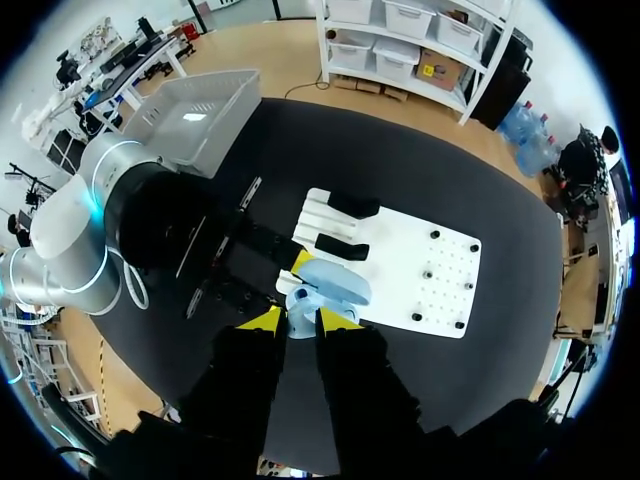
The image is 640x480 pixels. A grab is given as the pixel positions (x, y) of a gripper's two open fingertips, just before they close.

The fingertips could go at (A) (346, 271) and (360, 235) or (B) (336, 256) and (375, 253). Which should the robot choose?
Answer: A

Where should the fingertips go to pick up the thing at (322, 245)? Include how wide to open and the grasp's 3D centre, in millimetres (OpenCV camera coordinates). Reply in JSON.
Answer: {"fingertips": [[336, 265], [344, 235]], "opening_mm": 42, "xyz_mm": [43, 22, 274]}

